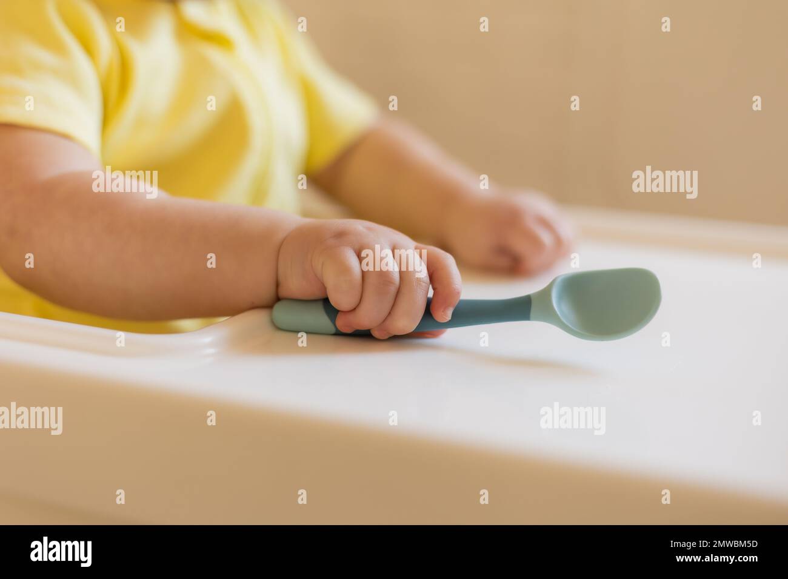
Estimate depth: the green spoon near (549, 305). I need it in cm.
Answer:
42.1
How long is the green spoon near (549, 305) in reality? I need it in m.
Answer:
0.135
